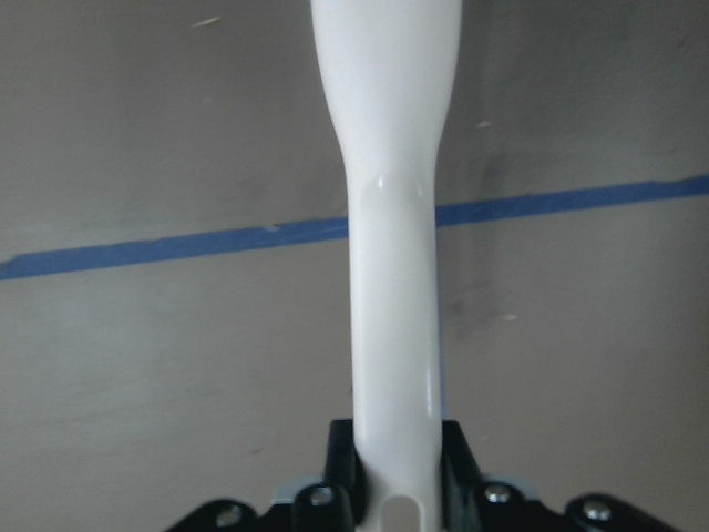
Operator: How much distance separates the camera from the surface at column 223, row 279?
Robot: Around 227 millimeters
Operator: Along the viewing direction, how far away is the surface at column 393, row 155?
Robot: Around 132 millimeters
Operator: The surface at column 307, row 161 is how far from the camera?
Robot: Around 217 millimeters
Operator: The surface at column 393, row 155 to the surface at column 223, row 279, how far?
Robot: Around 122 millimeters
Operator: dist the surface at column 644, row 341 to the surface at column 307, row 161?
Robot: Around 201 millimeters
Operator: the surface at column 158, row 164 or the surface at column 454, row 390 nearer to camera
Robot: The surface at column 158, row 164
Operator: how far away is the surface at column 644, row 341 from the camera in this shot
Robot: Around 273 millimeters
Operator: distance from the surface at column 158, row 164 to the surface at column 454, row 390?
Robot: Around 176 millimeters
